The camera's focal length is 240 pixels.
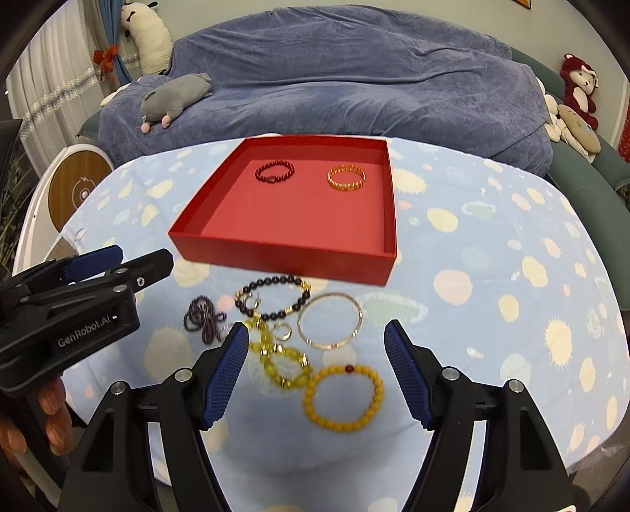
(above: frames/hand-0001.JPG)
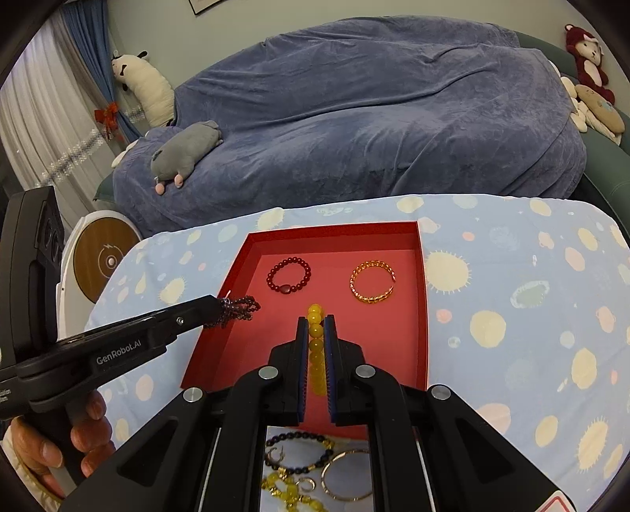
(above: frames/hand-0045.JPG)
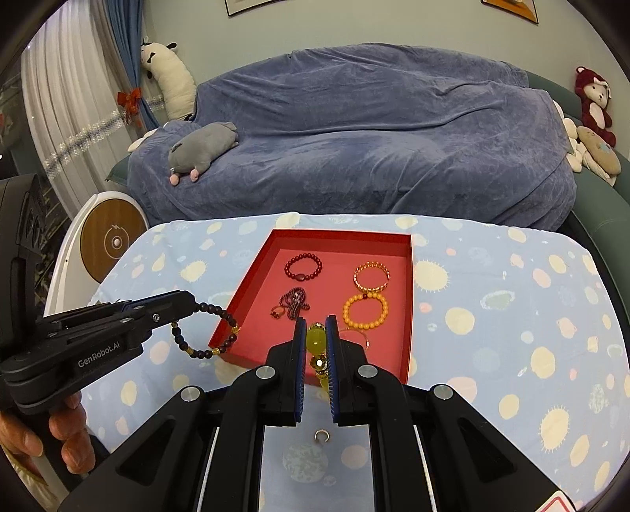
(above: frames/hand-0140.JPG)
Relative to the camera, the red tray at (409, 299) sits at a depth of 0.304 m.
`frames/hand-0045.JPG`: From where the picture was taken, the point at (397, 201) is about 0.390 m away.
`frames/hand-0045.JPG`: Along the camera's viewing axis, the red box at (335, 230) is 0.321 m out.
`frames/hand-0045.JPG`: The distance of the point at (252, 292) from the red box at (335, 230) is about 0.145 m.
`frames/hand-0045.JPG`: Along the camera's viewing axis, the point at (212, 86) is 1.057 m out.
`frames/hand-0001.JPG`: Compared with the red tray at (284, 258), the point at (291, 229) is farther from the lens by 0.066 m.
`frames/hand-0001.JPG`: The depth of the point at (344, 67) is 0.899 m.
